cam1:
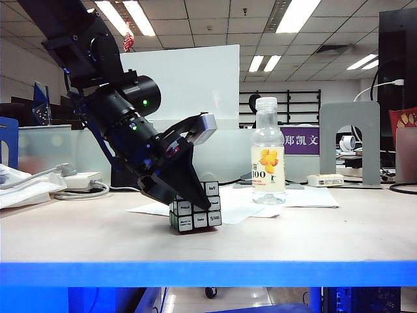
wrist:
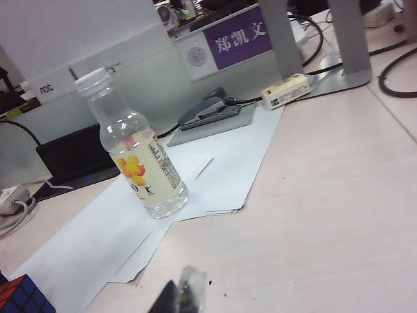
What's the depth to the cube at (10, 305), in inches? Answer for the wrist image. The depth of the cube at (10, 305) is 12.0 inches.
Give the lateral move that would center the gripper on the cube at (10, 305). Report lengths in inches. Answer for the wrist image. The horizontal offset in the image from the tool tip to the cube at (10, 305) is 7.3 inches to the left.
